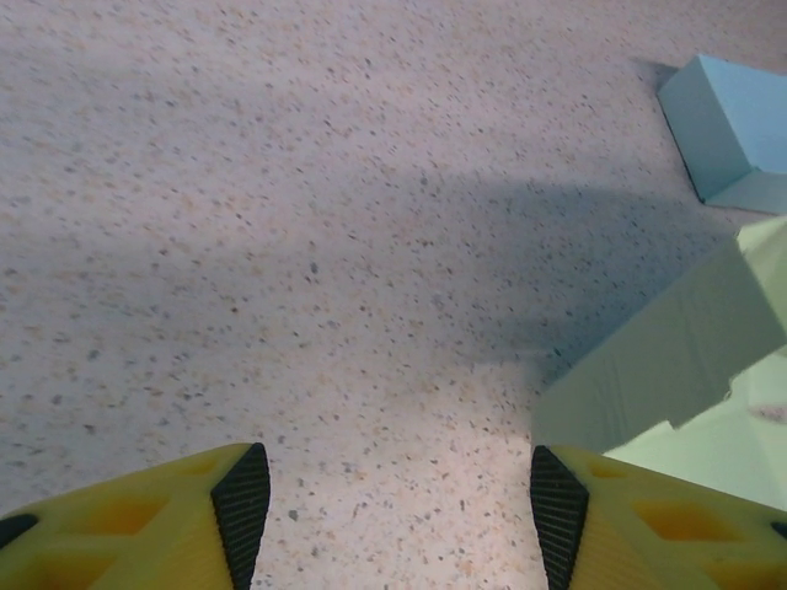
| Image vertical correction to aim the jaws at the light blue box at pixel 726,110 | up |
| Euclidean distance to the paper box at pixel 681,393 from fingertips | 10.3 cm |
| the light blue box at pixel 726,110 depth along approach from the jaw tips | 29.5 cm |
